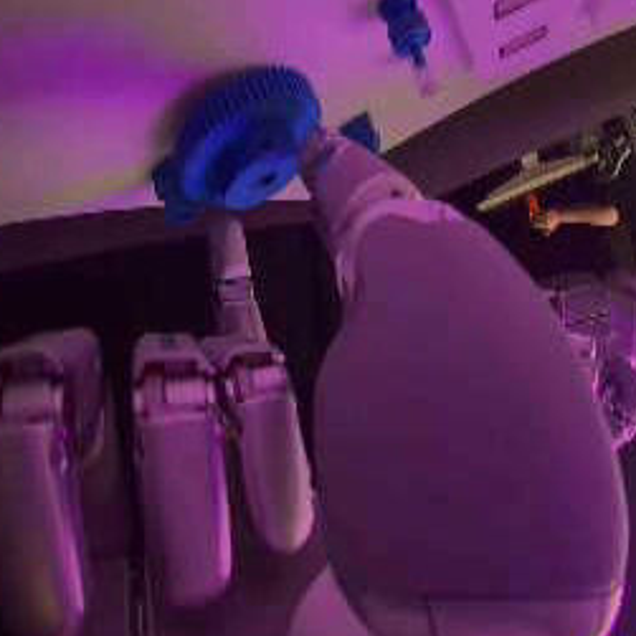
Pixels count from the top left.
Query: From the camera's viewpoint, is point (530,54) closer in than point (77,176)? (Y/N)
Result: N
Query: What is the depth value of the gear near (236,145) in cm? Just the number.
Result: 11.6
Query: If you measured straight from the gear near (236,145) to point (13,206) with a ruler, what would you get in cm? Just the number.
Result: 9.8
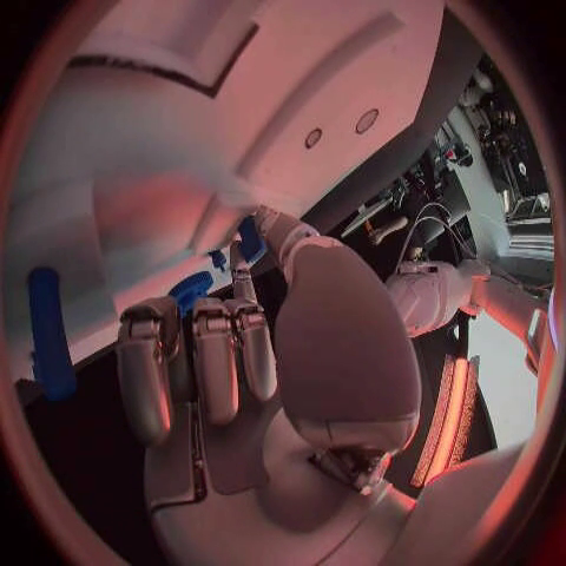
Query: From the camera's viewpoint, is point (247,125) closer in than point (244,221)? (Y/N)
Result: Y
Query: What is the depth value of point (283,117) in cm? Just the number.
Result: 6.3
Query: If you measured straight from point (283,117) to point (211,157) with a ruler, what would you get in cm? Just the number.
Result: 3.9
